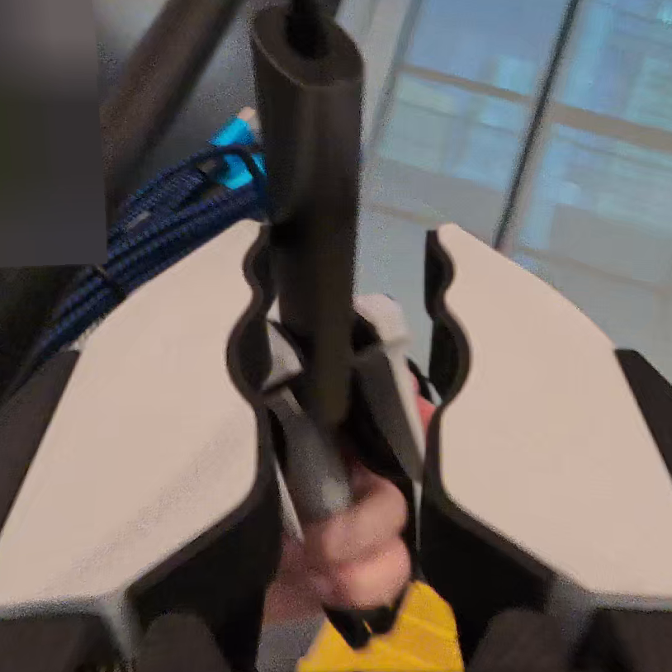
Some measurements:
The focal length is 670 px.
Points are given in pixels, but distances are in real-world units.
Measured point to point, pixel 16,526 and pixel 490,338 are 0.063 metres apart.
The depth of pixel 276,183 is 0.128 metres.
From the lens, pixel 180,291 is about 0.107 metres away.
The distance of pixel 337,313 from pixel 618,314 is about 3.009 metres.
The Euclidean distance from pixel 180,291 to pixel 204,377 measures 0.022 metres.
